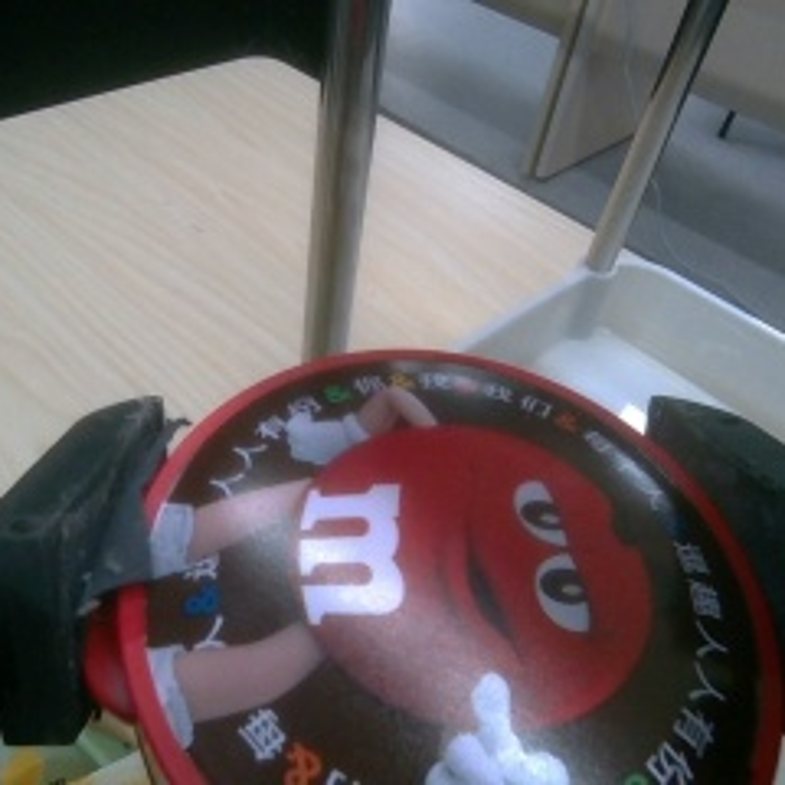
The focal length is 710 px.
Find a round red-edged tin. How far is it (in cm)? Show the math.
Pixel: (462, 600)
Edges: (188, 567), (747, 567)
Size in pixels = 747 - 188 = 559 px
True size ~ 6.1 cm
Distance from the camera = focal length * true size / size in pixels = 710 * 6.1 / 559 = 7.7 cm
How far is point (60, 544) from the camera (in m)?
0.066
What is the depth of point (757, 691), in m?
0.069
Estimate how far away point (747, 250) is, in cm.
150.1
